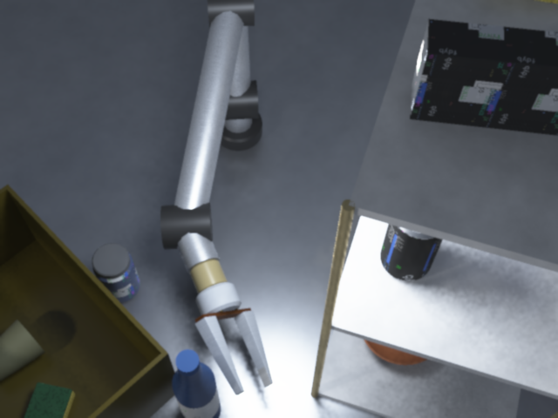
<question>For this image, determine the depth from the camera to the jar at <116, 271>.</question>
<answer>about 114.7 cm</answer>
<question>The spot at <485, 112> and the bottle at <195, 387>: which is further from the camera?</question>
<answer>the bottle at <195, 387></answer>
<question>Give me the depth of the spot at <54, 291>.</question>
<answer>about 124.0 cm</answer>
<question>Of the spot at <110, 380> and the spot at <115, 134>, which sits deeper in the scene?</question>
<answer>the spot at <115, 134></answer>
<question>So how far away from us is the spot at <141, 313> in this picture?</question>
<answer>about 122.6 cm</answer>
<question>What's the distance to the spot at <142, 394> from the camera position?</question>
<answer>about 104.8 cm</answer>
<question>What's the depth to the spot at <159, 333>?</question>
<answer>about 120.8 cm</answer>
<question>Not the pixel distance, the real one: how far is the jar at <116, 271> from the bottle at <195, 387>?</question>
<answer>about 25.3 cm</answer>
